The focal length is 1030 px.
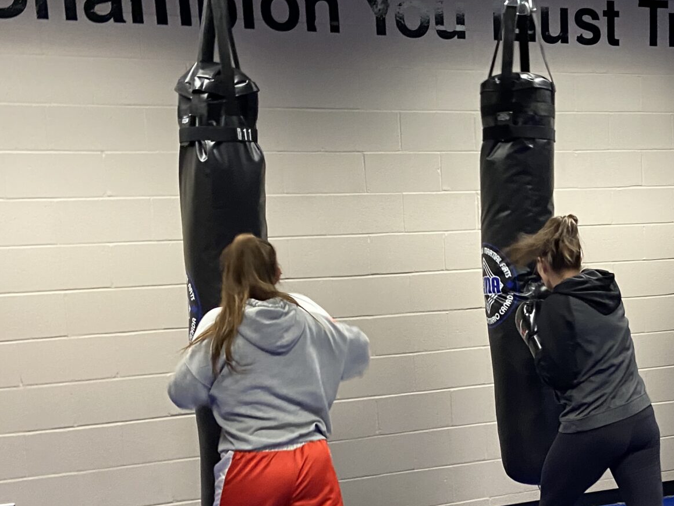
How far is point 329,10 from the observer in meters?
4.62

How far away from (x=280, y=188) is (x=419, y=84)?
2.66 ft

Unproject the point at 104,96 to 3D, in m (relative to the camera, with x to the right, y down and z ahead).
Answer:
(-0.91, -0.62, 4.37)

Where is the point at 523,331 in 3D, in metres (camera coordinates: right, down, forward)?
(0.62, 0.26, 3.36)

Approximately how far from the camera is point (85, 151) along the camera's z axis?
4340 mm

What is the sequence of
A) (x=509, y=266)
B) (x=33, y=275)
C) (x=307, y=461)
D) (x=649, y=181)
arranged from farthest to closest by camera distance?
(x=649, y=181) > (x=33, y=275) > (x=509, y=266) > (x=307, y=461)

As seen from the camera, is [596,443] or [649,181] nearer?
[596,443]

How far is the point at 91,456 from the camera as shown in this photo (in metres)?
4.36

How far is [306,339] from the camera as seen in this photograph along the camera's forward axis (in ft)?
10.3

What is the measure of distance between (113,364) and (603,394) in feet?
6.94

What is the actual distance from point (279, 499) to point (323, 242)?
1.75 metres

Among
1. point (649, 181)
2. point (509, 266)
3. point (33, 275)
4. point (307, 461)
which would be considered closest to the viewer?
point (307, 461)

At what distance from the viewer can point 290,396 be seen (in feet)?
10.2

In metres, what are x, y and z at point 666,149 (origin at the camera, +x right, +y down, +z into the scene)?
(1.68, -0.53, 5.13)

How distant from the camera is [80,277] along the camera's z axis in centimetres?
434

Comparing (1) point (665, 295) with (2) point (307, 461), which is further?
(1) point (665, 295)

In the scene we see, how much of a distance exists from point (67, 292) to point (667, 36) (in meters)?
3.12

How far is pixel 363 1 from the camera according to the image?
4.67m

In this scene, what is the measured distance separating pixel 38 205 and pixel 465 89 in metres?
1.92

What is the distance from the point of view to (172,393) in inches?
125

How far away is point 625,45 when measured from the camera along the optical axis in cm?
505

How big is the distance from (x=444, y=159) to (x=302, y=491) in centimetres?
213

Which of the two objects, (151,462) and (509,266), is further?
(151,462)
